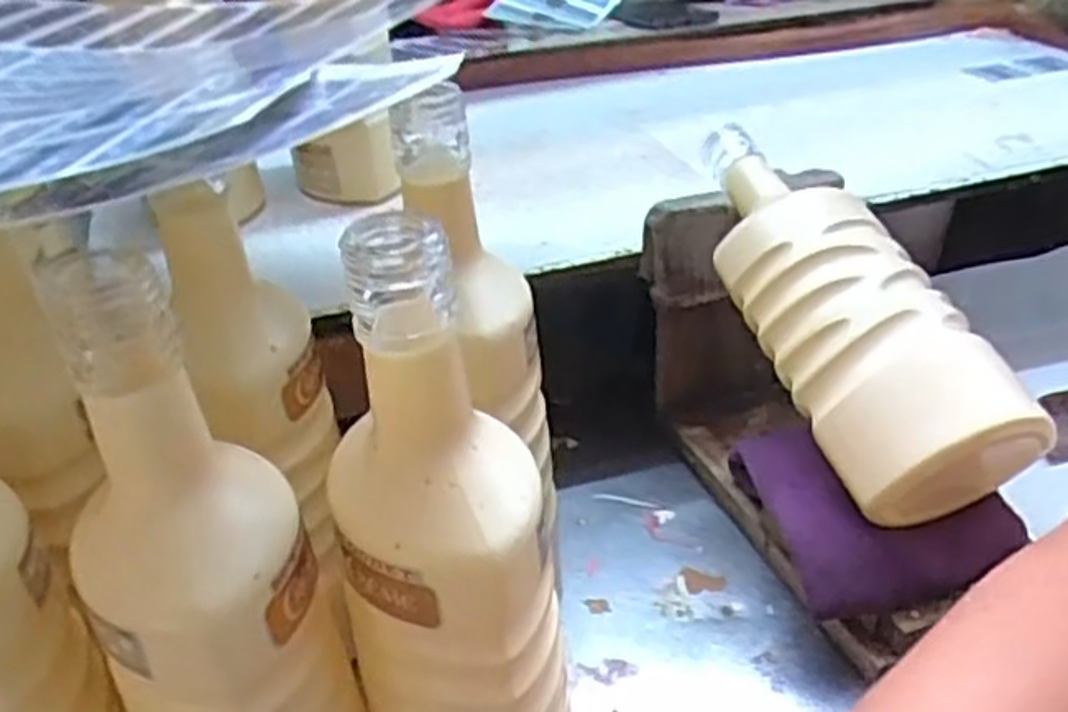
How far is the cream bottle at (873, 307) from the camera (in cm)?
50.2
